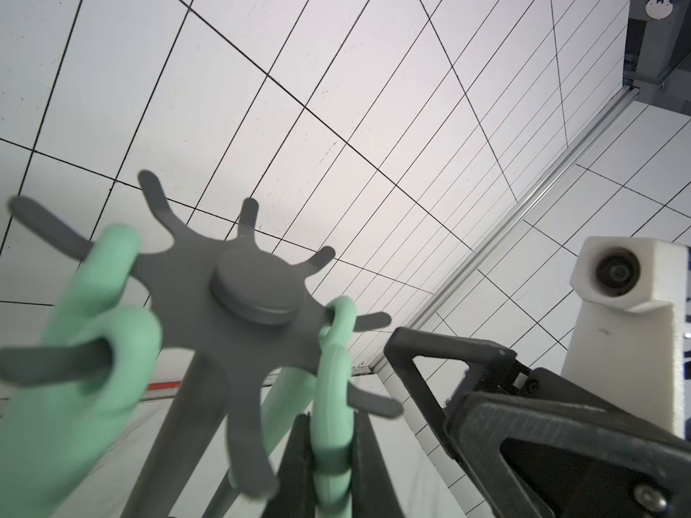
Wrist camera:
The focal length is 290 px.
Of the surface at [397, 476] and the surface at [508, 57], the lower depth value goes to the surface at [508, 57].
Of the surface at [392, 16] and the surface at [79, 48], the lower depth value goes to the surface at [79, 48].
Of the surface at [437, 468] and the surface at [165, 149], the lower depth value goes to the surface at [165, 149].
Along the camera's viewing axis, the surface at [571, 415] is 0.093 meters out.
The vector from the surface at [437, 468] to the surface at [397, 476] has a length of 0.185 meters.
